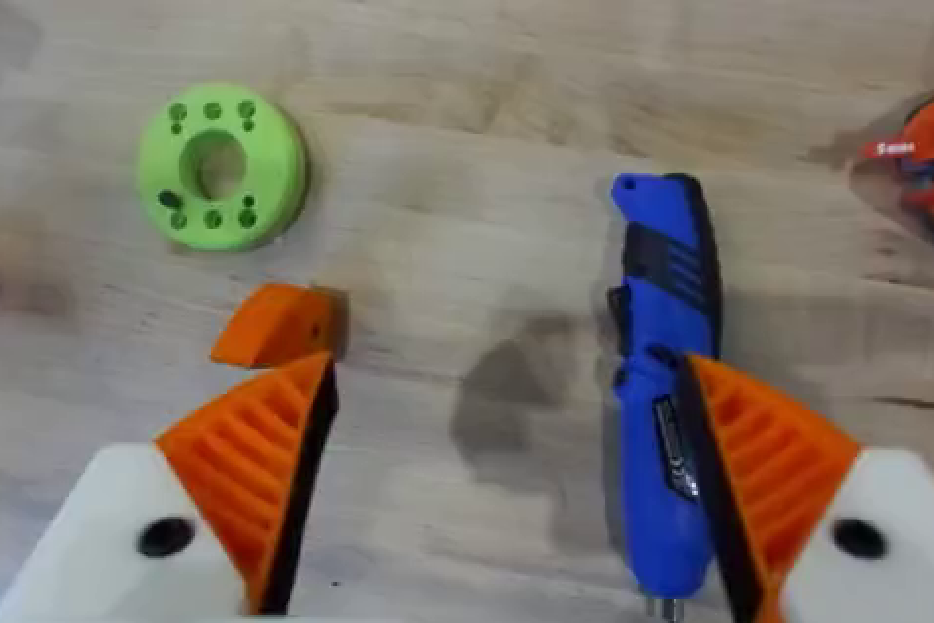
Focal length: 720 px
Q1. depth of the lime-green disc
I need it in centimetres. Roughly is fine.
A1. 39 cm

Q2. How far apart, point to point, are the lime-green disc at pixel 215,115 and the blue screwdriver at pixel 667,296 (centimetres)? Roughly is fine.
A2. 26 cm

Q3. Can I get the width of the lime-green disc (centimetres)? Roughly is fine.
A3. 9 cm

